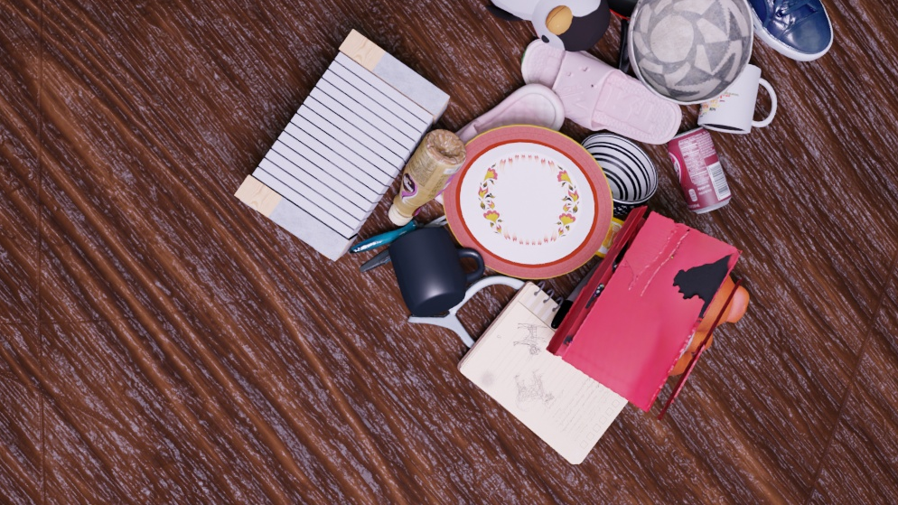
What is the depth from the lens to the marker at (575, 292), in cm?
115.2
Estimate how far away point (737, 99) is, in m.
1.15
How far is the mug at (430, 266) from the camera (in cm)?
110.8
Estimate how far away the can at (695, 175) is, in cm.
118.1
